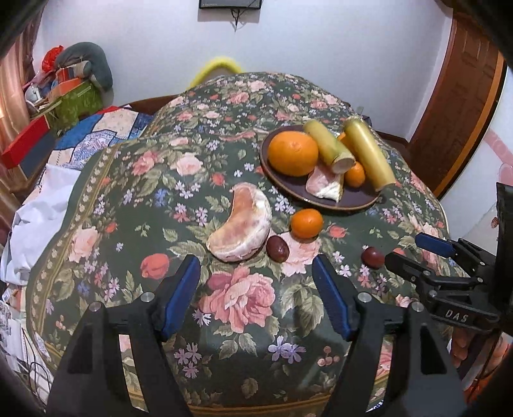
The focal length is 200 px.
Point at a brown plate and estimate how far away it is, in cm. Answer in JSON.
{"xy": [355, 199], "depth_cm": 24.3}
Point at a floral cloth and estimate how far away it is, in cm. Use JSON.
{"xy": [257, 344], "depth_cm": 12.1}
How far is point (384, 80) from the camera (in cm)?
124.3
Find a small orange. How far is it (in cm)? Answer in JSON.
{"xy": [307, 222], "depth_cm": 18.7}
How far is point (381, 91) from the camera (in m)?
1.337
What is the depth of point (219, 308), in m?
0.135
